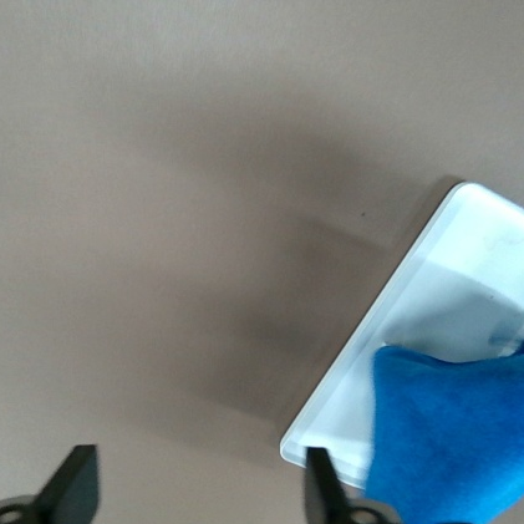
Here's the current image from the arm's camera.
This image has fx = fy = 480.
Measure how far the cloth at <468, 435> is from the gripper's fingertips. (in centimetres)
Looks like 15.0 centimetres.
